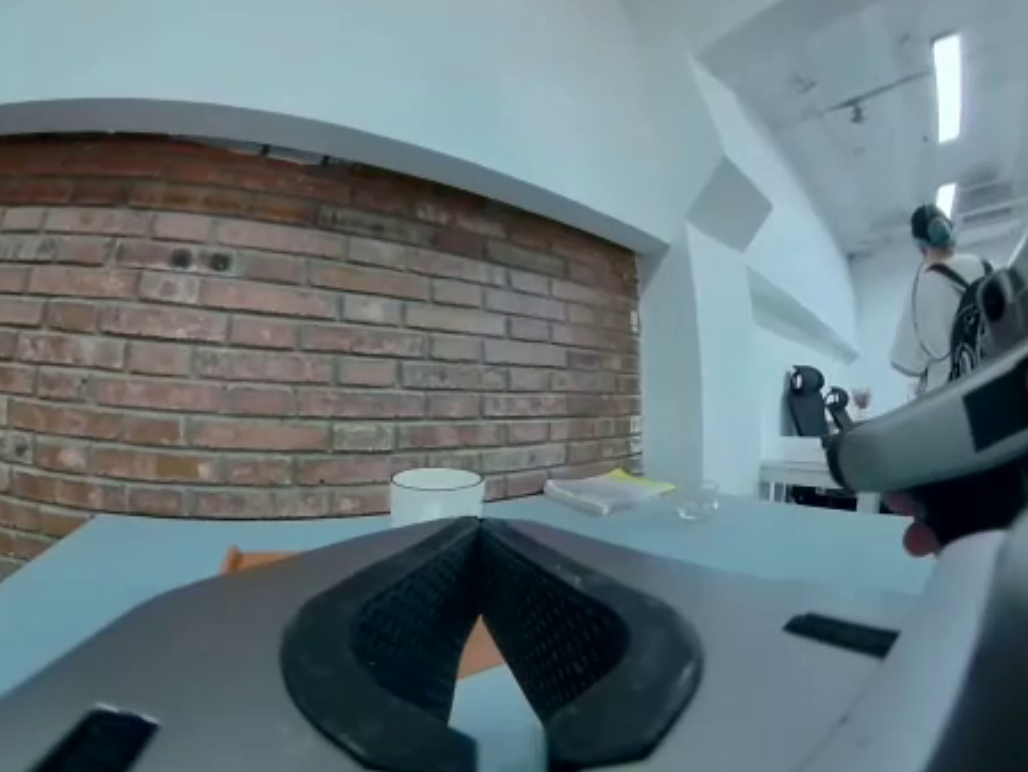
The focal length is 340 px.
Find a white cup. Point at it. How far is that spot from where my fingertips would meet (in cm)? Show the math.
Where the fingertips would meet: pixel (491, 515), depth ≈ 11.0 cm
White cup: pixel (426, 494), depth ≈ 23.1 cm
Ahead = object depth - fingertip depth = 23.1 - 11.0 = 12.1 cm
Right of the fingertips ≈ -3.7 cm
Down from the fingertips ≈ 4.3 cm
Distance = √(ahead² + right² + down²) = √(12.1² + (-3.7)² + 4.3²) = 13.4 cm
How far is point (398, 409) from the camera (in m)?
0.63
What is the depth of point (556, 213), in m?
0.77
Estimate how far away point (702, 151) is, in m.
0.76
